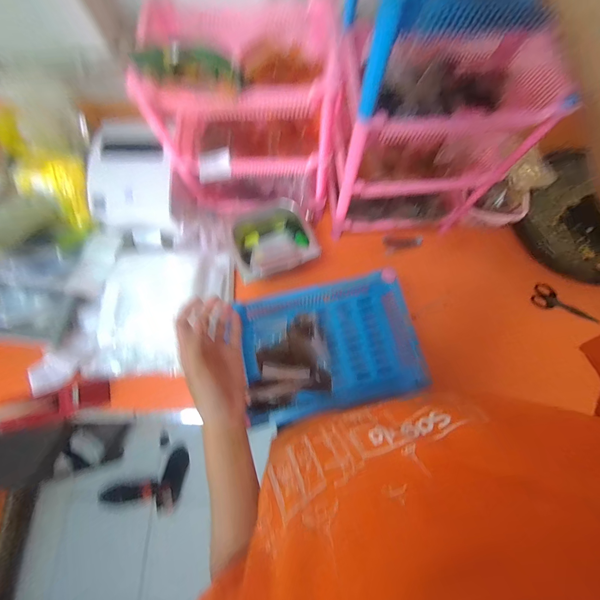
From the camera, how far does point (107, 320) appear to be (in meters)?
0.573

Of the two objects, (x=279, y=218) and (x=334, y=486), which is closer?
(x=334, y=486)

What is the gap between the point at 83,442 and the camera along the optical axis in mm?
1301

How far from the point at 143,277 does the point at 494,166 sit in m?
0.761

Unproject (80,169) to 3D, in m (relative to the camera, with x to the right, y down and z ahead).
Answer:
(-0.471, -0.280, 0.585)

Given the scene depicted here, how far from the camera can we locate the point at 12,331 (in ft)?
1.841

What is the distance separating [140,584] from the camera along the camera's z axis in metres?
1.227

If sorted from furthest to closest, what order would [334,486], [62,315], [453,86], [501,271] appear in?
[501,271] → [62,315] → [453,86] → [334,486]

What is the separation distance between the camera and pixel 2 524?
1151mm

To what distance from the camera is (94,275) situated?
22.89 inches

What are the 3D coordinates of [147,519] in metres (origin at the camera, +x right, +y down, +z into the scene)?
(-0.728, 1.046, 1.295)

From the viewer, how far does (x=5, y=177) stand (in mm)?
638

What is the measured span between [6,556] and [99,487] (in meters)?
0.379

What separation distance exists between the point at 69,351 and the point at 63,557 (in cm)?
136.5

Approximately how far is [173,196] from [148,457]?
53.60 inches

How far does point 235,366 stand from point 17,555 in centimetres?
177.8

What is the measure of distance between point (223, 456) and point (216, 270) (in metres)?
0.418

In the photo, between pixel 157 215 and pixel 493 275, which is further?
pixel 493 275

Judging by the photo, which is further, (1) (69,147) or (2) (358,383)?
(1) (69,147)

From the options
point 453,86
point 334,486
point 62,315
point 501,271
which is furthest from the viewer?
point 501,271

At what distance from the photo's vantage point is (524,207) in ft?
2.087

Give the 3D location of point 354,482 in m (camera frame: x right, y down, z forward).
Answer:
(0.047, 0.159, 0.238)

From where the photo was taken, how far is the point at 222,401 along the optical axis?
0.967 ft
